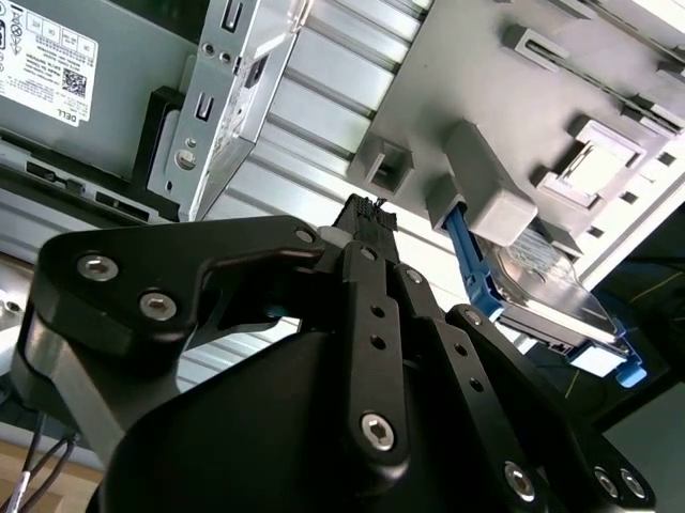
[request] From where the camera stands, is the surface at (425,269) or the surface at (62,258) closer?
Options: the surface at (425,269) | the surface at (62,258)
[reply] the surface at (62,258)
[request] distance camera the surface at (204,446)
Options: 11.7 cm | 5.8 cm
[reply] 5.8 cm
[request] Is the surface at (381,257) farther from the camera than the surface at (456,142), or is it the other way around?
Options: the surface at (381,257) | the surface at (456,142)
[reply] the surface at (456,142)
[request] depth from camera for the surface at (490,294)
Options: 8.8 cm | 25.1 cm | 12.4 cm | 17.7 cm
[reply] 25.1 cm
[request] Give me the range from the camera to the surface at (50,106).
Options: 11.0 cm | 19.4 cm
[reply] 19.4 cm
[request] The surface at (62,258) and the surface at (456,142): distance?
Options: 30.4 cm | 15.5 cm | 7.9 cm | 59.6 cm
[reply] 30.4 cm
